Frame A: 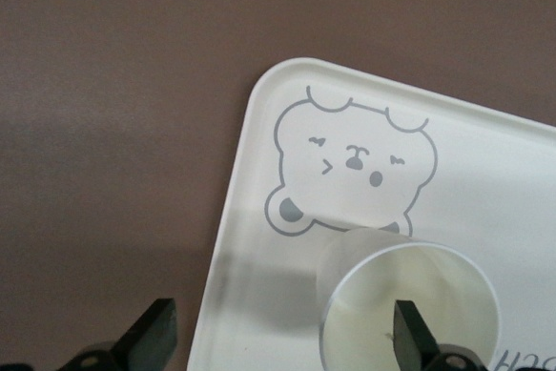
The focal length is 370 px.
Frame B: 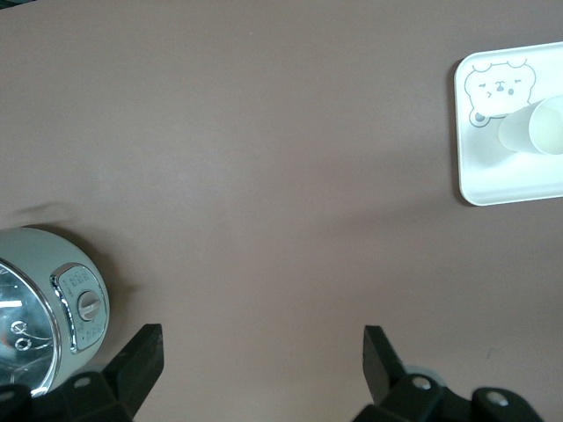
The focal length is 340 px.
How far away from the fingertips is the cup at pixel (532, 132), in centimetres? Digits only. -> 44.6
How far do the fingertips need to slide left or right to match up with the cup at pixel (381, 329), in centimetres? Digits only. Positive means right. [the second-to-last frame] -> +5.4
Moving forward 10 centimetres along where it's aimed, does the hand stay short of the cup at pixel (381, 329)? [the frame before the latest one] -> no
